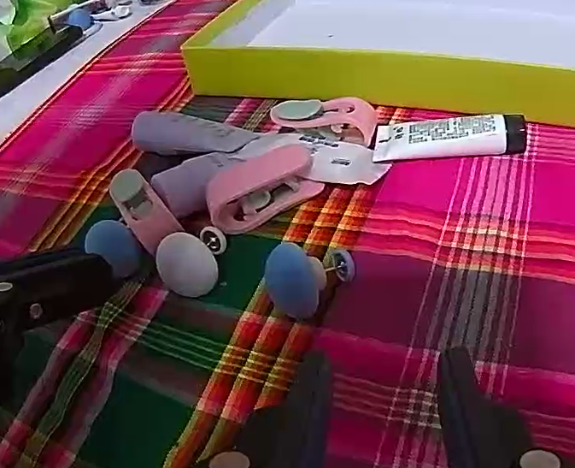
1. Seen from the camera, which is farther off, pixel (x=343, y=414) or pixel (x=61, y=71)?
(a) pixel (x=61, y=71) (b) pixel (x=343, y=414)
(a) pixel (x=61, y=71)
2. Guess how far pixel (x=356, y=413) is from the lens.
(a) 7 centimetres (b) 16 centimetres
(b) 16 centimetres
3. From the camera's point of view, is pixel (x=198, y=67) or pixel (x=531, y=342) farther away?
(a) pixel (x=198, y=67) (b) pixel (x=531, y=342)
(a) pixel (x=198, y=67)
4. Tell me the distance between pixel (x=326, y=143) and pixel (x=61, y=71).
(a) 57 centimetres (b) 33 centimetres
(b) 33 centimetres
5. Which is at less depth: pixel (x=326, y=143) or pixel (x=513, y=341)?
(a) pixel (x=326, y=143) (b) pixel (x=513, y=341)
(b) pixel (x=513, y=341)
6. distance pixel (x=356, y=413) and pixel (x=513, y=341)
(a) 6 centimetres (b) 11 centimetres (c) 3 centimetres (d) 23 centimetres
(a) 6 centimetres
